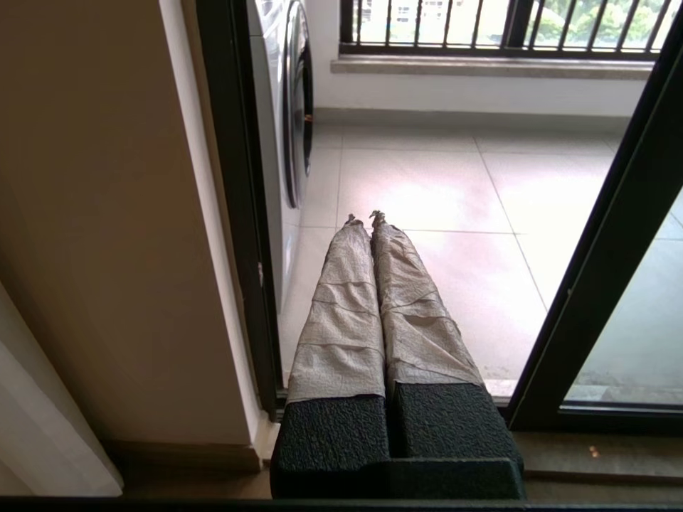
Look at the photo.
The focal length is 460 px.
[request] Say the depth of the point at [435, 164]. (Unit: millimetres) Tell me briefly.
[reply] The point at [435, 164] lies at roughly 1859 millimetres from the camera.
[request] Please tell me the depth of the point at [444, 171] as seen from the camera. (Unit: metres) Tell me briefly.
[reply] From the viewpoint of this photo, the point at [444, 171] is 1.823 metres away.
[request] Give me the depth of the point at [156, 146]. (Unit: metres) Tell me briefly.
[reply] Looking through the camera, the point at [156, 146] is about 0.403 metres away.
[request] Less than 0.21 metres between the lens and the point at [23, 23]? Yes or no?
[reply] No
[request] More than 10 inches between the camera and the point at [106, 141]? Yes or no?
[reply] Yes
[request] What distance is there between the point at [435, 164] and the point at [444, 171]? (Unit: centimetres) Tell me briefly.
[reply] From the point at [435, 164] to the point at [444, 171] it is 5.6 centimetres.
